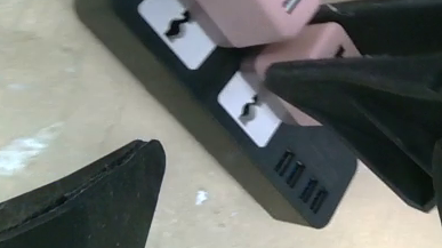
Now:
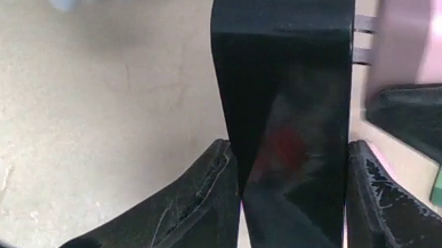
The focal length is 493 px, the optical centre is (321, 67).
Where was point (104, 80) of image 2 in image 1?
hidden
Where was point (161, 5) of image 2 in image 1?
out of view
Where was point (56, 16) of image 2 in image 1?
out of view
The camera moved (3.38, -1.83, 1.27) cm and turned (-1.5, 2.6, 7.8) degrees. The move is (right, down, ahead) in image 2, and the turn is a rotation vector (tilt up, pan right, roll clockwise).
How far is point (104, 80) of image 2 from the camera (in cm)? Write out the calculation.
Same point in image 1: hidden, so can't triangulate
Estimated depth ≈ 22.8 cm
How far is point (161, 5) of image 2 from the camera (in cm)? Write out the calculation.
Same point in image 1: out of view, so can't triangulate
Estimated depth ≈ 24.3 cm
